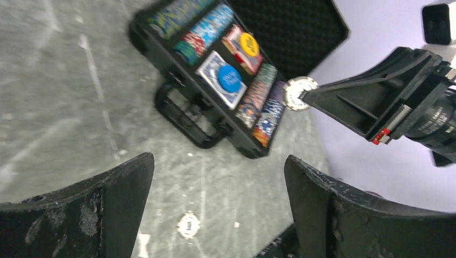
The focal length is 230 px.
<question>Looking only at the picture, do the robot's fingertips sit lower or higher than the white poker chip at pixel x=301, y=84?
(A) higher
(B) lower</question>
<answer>(B) lower</answer>
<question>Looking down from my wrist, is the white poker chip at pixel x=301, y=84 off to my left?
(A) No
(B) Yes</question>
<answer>(A) No</answer>
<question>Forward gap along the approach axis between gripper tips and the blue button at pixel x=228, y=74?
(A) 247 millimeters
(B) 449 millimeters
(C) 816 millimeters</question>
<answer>(A) 247 millimeters</answer>
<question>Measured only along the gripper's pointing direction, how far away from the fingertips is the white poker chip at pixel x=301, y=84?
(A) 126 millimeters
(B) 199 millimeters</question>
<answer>(A) 126 millimeters</answer>
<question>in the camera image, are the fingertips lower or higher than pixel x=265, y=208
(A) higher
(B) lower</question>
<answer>(A) higher</answer>
